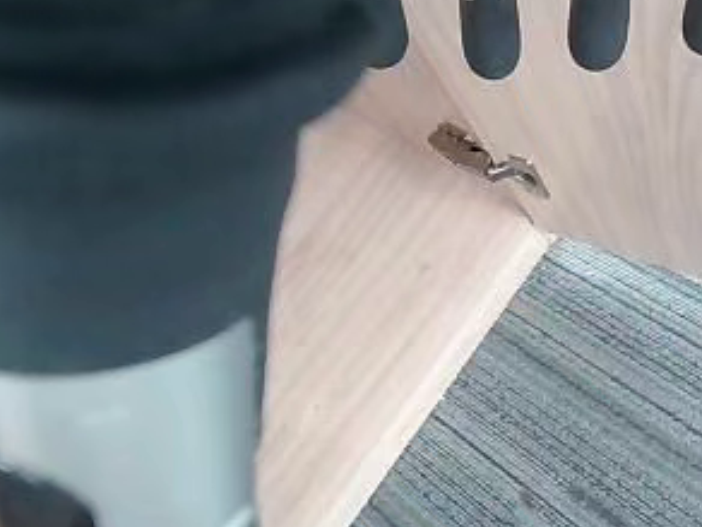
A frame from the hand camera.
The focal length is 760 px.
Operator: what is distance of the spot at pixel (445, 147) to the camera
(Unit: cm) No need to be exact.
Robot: 60 cm
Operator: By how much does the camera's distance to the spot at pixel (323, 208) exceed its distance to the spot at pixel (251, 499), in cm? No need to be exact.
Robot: 54 cm
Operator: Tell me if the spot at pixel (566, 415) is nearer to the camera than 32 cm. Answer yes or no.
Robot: No
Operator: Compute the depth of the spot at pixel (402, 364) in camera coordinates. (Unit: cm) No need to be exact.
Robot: 60 cm
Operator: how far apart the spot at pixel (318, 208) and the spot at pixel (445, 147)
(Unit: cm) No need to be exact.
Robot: 11 cm
